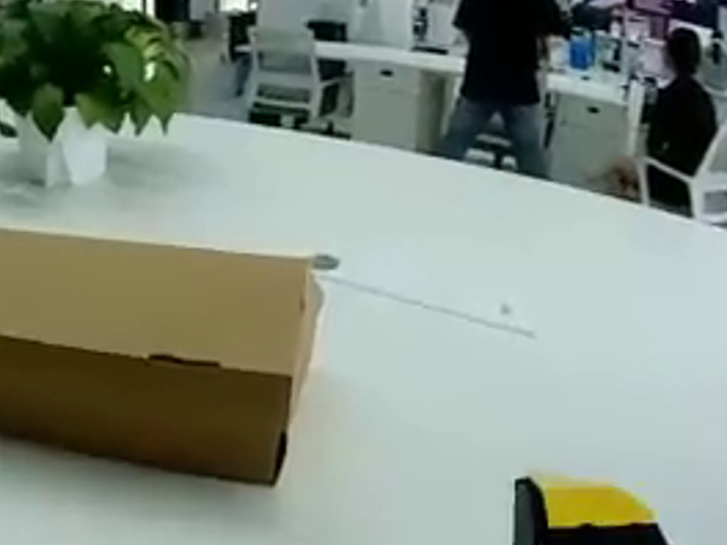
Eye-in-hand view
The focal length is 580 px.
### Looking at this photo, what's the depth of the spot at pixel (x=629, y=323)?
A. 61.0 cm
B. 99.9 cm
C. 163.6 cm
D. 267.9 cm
A. 61.0 cm

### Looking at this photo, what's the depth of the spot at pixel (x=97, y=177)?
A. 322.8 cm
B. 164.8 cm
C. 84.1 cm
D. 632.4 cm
C. 84.1 cm

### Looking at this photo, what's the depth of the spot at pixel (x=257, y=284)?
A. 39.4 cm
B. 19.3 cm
A. 39.4 cm

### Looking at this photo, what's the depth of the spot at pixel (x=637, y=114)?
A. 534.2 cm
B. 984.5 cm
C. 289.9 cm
C. 289.9 cm

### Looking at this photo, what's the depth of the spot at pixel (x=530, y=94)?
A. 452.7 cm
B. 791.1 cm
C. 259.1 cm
C. 259.1 cm

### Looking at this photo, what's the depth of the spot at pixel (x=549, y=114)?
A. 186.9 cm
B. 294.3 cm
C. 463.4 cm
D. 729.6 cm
B. 294.3 cm

